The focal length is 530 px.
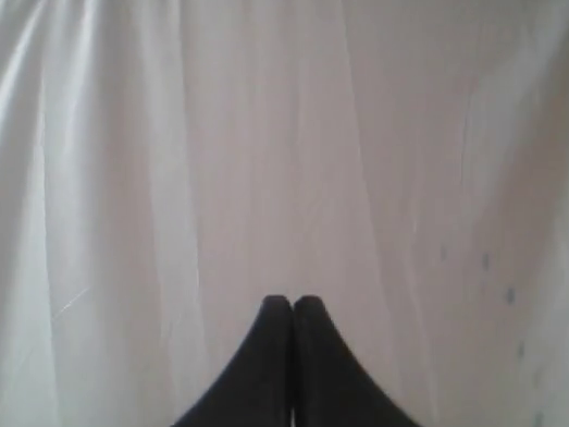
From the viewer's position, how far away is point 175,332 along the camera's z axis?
2.132 ft

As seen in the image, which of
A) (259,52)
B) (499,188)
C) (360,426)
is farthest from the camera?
(259,52)

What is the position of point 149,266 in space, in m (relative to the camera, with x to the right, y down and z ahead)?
(-0.166, 0.065, 0.663)

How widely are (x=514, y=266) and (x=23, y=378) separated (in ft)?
1.981

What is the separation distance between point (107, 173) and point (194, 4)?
0.238m

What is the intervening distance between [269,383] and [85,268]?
63.2cm

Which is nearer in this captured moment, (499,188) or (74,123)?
(499,188)

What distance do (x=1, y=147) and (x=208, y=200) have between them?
281 mm

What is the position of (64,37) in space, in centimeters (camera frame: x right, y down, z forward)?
(-28.1, -22.5, 68.4)

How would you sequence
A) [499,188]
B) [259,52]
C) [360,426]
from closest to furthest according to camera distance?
1. [360,426]
2. [499,188]
3. [259,52]

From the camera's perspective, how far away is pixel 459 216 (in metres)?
0.613

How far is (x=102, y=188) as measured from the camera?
0.669 metres

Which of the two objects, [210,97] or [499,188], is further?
[210,97]

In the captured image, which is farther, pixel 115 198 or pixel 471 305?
pixel 115 198

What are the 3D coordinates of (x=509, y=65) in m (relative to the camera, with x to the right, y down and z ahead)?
(0.261, -0.171, 0.619)

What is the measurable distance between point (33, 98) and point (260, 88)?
301 mm

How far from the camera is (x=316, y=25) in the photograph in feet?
2.132

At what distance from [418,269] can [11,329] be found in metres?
0.509

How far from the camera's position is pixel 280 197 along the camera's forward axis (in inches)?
25.18

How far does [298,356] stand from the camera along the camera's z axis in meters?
0.092

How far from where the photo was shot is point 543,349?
600 mm

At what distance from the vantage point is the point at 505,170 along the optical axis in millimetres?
607

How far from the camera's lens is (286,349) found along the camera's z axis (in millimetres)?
93
